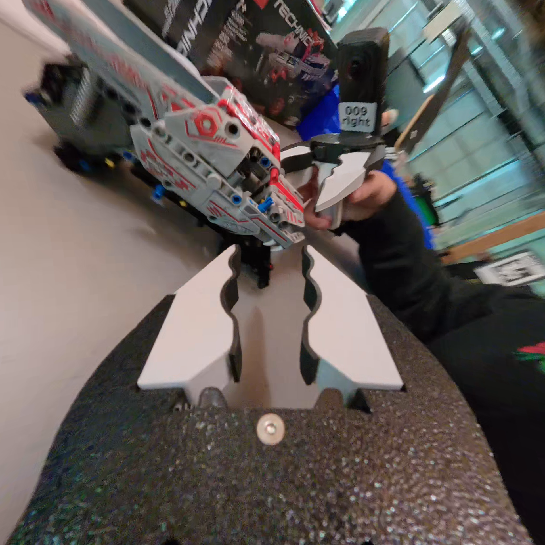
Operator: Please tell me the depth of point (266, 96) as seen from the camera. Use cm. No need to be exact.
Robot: Depth: 37 centimeters.
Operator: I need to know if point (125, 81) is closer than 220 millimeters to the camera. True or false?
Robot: true
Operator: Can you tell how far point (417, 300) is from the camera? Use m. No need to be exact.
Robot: 0.36 meters from the camera.
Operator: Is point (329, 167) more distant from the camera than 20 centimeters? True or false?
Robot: true
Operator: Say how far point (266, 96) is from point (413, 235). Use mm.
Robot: I get 319 millimeters.
